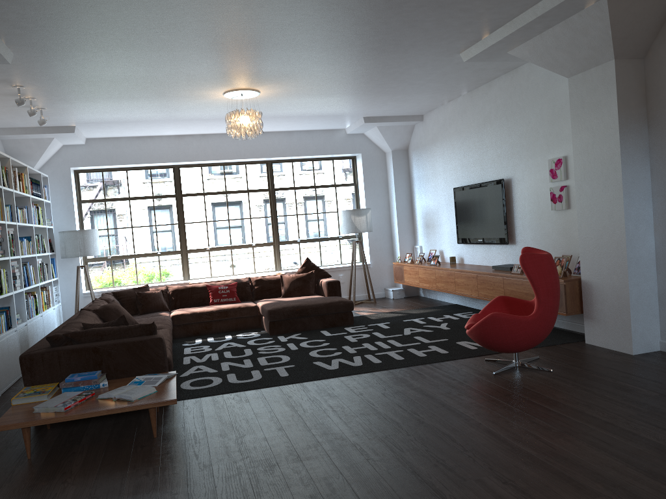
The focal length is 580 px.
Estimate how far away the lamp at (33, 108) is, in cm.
632.2
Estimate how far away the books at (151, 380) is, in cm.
438.2
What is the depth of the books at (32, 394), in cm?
417.8
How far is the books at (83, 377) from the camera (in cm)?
431.8
